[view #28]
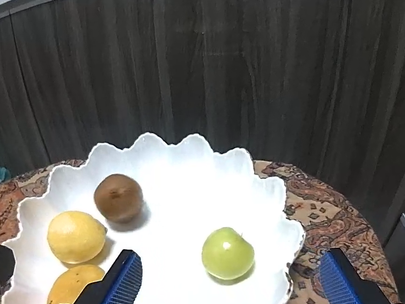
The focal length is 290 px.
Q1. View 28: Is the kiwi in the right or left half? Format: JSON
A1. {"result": "left"}

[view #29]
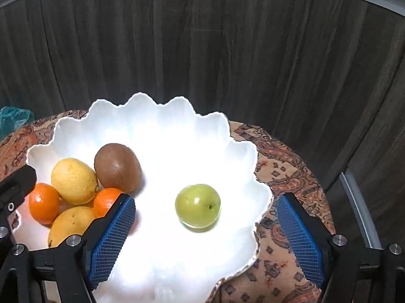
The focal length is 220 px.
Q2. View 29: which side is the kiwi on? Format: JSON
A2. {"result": "left"}

